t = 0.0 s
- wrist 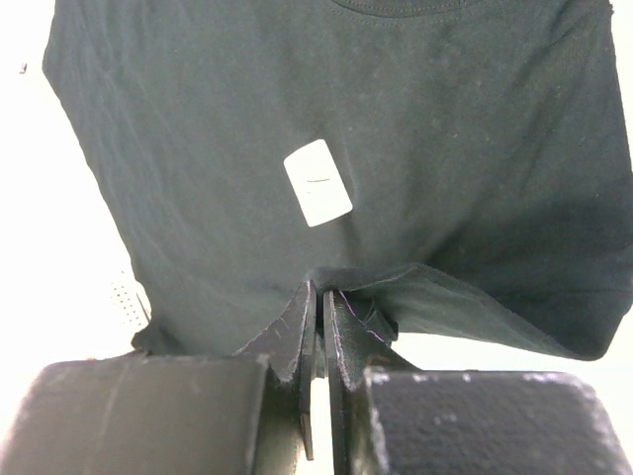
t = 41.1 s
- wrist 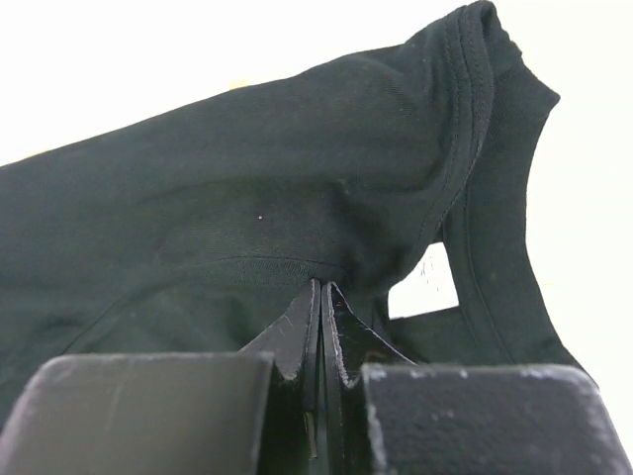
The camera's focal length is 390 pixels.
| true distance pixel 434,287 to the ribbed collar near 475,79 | 8.5 cm |
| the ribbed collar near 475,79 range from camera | 13.9 cm |
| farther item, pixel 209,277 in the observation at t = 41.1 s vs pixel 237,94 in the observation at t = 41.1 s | Pixel 209,277 in the observation at t = 41.1 s |
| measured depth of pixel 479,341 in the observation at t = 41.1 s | 17.3 cm |
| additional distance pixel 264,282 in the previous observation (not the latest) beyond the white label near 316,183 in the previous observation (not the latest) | 9.2 cm |
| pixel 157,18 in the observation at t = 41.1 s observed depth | 16.3 cm |
